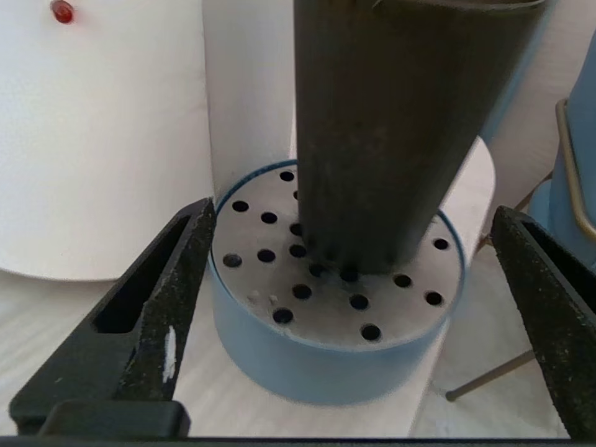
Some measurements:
Question: Which is further into the scene, the spot at (x=204, y=150) or the spot at (x=115, y=97)?
Answer: The spot at (x=204, y=150)

Question: Is the distance from the camera to the spot at (x=81, y=109) smaller than the distance from the camera to the spot at (x=197, y=179)?
Answer: Yes

Question: i need the depth for the spot at (x=274, y=364)
In centimeters, please.
Answer: About 18 centimeters

Question: The spot at (x=306, y=313) or the spot at (x=284, y=95), which one's closer?
Answer: The spot at (x=306, y=313)

Question: Determine the distance from the spot at (x=284, y=95) to the spot at (x=81, y=109). In centimeters, please.
Answer: About 11 centimeters

